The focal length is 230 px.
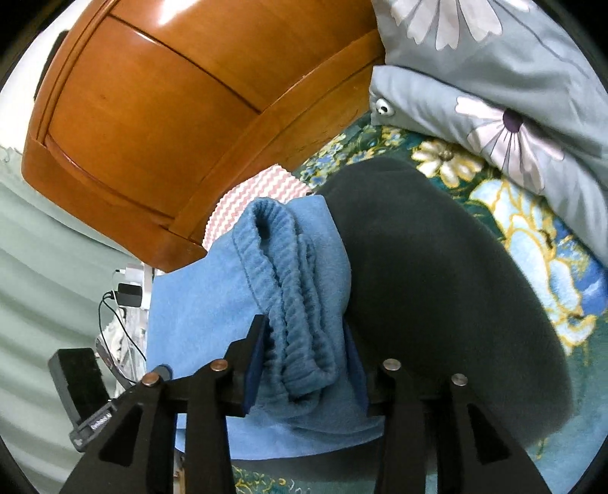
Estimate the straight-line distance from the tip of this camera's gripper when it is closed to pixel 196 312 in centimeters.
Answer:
7.9

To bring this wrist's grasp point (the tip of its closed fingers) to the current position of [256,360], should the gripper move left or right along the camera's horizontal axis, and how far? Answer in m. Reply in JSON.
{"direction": "left", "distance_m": 0.020}

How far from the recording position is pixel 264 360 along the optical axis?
0.320 ft

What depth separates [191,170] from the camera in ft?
1.13

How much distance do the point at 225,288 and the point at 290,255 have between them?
2.04 inches

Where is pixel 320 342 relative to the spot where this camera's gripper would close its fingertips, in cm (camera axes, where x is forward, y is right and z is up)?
(-2.9, 0.7, -0.1)

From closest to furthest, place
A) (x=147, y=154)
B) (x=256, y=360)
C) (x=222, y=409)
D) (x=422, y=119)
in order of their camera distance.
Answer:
(x=222, y=409), (x=256, y=360), (x=422, y=119), (x=147, y=154)

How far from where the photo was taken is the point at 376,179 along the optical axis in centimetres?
14.6

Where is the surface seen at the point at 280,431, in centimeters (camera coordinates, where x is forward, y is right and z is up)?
(10.7, -1.2, -10.0)

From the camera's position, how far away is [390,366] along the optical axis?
7.6 cm

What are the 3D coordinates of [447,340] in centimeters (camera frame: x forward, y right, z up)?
(8.4, 6.5, -3.6)

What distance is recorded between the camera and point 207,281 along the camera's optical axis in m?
0.15

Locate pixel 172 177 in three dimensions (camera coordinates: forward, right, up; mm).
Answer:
(337, -223, 140)

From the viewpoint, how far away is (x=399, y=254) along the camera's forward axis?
11.3 cm

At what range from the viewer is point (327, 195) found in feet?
0.54

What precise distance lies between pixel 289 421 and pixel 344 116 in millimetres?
424

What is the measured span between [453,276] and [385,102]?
0.26 metres

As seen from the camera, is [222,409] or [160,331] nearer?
[222,409]

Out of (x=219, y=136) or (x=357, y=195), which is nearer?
(x=357, y=195)

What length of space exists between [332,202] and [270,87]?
0.26 meters

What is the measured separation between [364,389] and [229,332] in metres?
0.09

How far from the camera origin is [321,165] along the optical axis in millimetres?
359

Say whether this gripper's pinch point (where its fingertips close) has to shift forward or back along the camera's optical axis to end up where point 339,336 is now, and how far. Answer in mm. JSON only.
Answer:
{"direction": "back", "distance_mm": 25}

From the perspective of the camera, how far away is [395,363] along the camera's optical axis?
0.254 feet

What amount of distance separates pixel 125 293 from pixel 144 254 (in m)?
0.10

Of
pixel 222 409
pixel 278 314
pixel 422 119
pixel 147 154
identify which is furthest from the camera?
pixel 147 154

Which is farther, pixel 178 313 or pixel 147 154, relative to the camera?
pixel 147 154
